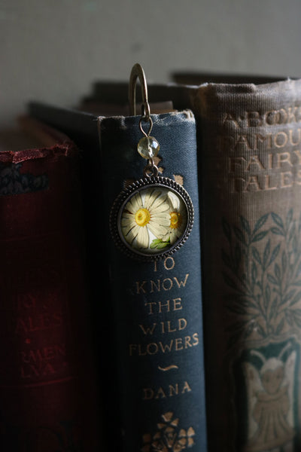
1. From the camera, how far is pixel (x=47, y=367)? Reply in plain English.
I'd say 0.28m.
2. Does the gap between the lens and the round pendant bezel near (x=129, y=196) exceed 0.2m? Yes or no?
yes
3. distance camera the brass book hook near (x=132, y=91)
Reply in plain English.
0.27m from the camera.
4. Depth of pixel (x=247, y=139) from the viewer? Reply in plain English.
I'd say 0.27m.
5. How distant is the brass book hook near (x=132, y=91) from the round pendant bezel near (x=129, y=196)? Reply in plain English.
Best guess: 0.04m.
